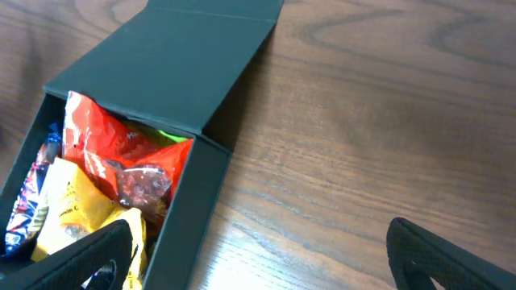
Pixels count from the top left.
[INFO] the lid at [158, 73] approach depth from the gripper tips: 20.5 cm
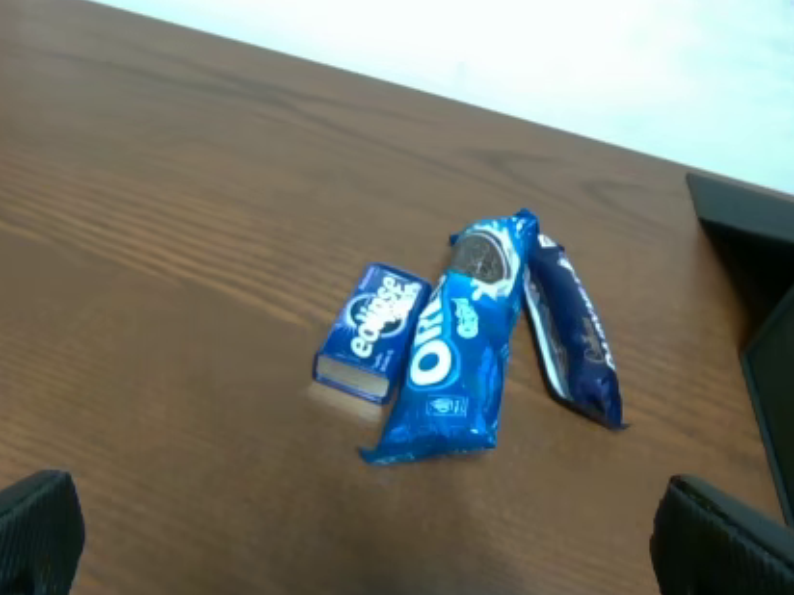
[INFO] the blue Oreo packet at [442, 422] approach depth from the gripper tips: 13.9 cm
